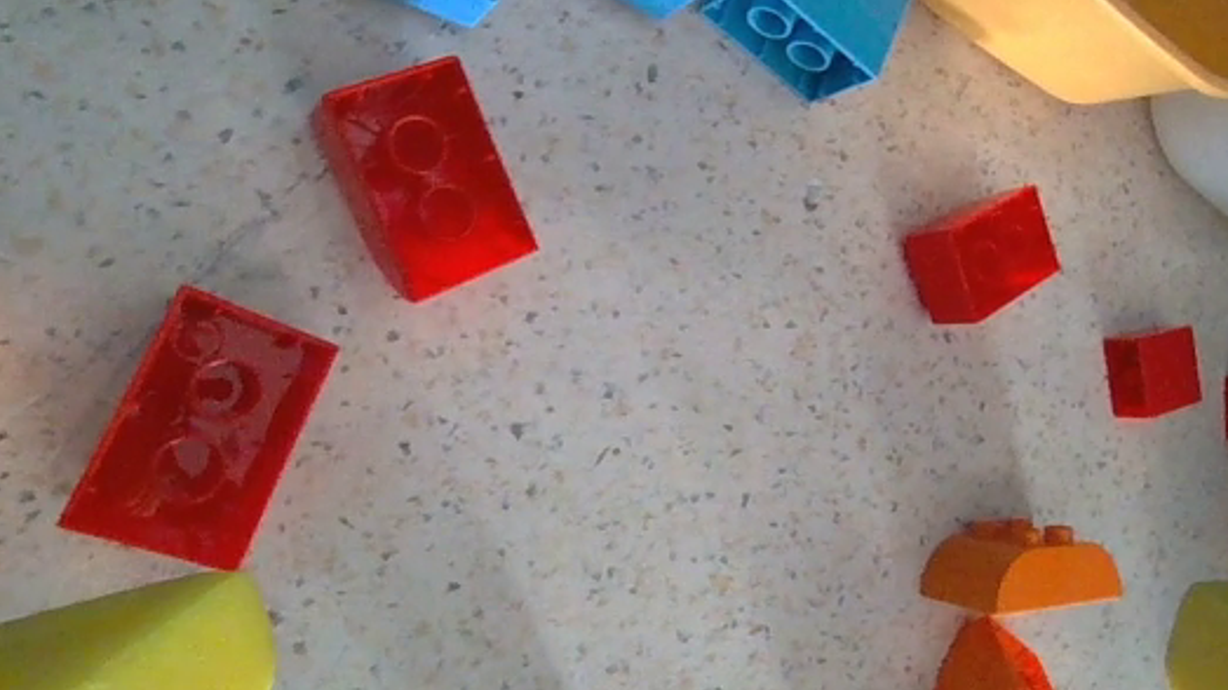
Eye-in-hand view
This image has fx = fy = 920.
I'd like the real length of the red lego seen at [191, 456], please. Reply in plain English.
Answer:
The estimate for the length of the red lego seen at [191, 456] is 4.7 centimetres.
